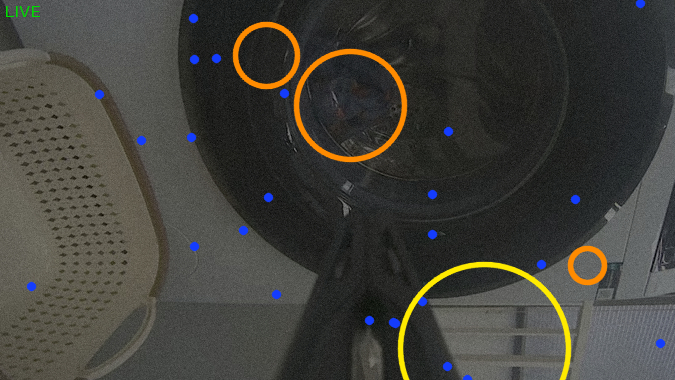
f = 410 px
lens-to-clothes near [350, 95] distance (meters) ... 0.499
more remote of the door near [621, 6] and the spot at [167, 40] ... spot at [167, 40]
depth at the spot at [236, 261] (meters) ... 0.578
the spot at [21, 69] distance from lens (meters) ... 0.374
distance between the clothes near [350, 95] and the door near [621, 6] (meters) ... 0.297
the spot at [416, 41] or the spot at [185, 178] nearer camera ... spot at [416, 41]
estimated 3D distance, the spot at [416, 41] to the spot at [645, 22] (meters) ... 0.215
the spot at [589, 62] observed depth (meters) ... 0.341
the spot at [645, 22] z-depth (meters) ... 0.300
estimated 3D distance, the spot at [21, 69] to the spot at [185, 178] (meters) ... 0.197
